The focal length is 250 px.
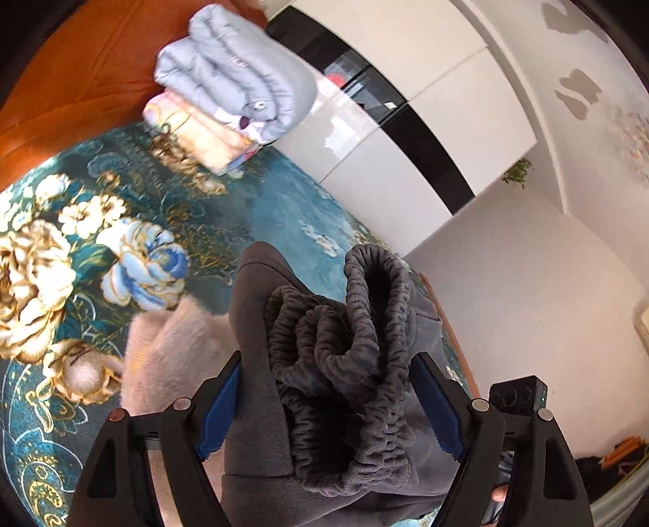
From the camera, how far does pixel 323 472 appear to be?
0.290ft

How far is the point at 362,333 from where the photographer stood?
0.088m

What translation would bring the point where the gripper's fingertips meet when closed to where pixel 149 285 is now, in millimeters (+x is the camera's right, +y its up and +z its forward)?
(-287, 34, 195)

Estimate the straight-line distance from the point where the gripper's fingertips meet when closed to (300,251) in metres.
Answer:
0.650

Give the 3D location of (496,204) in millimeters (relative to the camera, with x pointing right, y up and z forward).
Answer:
(2397, 1152, 2829)

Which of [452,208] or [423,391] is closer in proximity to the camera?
[423,391]

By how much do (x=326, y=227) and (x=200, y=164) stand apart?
0.590 m

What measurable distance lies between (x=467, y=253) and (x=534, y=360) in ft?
5.541

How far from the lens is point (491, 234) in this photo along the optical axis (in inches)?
108.02

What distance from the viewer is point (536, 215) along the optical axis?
88.34 inches

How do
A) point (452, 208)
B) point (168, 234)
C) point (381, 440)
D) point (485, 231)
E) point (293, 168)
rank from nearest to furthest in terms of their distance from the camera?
point (381, 440)
point (168, 234)
point (293, 168)
point (452, 208)
point (485, 231)

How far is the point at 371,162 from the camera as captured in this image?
1605mm

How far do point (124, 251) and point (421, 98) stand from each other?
1846 mm

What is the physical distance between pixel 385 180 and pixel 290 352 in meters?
1.844

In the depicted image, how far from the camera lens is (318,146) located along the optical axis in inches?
58.38

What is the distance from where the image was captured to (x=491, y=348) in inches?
85.04

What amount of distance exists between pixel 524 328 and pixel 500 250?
1076 millimetres

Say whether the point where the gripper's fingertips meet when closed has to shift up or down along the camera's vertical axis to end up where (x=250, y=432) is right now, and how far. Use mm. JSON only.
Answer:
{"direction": "down", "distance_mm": 29}

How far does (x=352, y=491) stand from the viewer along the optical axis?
0.262 feet

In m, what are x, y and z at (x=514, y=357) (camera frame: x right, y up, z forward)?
(1.871, -0.727, 1.904)

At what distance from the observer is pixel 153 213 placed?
399mm

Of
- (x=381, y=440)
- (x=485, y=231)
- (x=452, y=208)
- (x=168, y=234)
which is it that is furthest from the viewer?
(x=485, y=231)

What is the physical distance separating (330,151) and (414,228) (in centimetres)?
97.4

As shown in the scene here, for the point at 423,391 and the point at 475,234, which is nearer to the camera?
the point at 423,391

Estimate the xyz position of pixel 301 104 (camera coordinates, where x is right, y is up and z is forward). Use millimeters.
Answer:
(-70, 477, 530)

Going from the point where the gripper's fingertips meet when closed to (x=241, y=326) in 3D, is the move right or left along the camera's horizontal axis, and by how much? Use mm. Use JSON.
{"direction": "left", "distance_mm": 43}

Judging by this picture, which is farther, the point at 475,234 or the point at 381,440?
the point at 475,234
